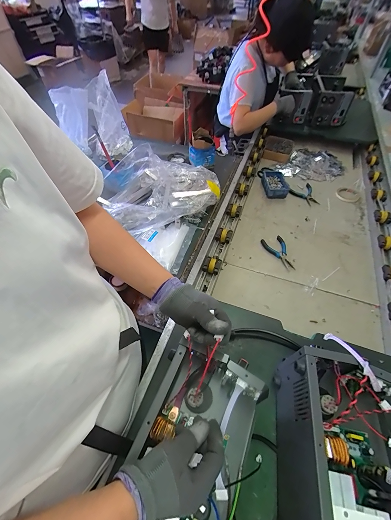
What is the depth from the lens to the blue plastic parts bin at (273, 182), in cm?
108.6
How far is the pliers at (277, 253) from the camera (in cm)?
85.8
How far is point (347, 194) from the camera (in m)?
1.070
